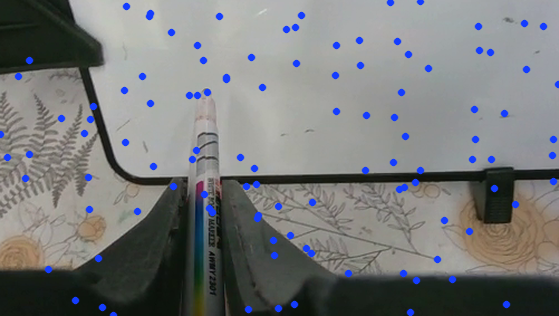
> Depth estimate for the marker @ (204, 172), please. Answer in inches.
6.1 inches
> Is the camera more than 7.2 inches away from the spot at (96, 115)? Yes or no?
Yes
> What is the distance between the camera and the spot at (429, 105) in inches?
9.5 inches
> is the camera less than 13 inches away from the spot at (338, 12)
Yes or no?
Yes
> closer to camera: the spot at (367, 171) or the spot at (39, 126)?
The spot at (367, 171)
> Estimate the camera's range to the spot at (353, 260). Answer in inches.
10.9 inches
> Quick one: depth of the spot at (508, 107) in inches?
9.4 inches
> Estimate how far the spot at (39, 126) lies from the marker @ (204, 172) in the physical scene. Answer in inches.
9.3 inches
